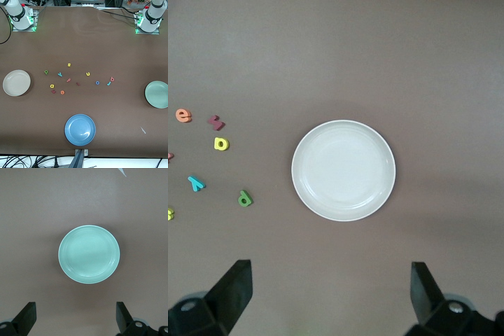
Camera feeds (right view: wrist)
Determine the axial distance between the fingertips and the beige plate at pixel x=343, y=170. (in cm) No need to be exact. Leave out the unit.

38

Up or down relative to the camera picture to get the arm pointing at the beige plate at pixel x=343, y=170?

up

